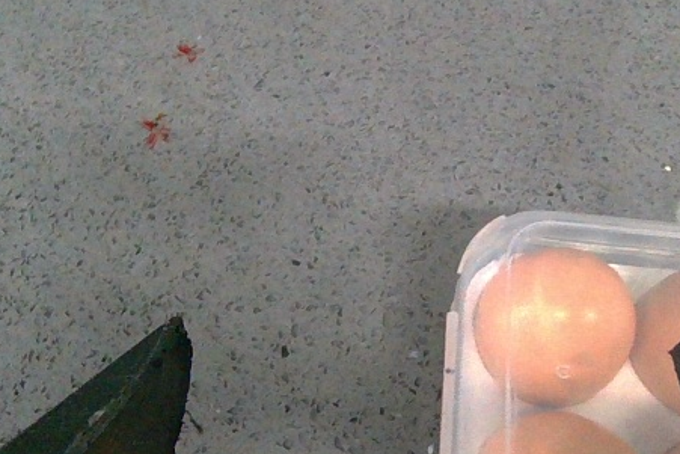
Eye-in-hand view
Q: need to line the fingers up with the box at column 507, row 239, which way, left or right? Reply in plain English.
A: right
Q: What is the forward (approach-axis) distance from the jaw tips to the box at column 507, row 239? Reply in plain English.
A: 5.5 centimeters forward.
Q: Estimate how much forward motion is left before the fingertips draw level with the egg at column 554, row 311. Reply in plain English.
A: I'd say 3.6 centimeters.
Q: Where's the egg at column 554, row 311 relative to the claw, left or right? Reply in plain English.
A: Right, that's it.
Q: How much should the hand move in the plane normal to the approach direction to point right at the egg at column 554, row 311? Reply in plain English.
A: It's 3.4 centimeters right and 2.3 centimeters down.
